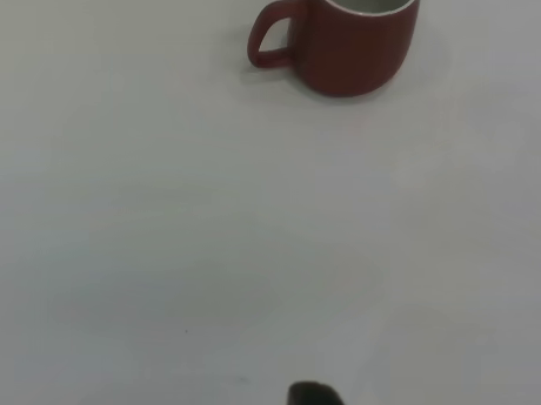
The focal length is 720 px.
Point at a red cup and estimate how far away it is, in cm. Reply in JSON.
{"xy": [351, 25], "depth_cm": 50.2}
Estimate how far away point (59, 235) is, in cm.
52.2
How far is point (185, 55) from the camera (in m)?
0.593
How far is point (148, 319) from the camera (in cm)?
49.3
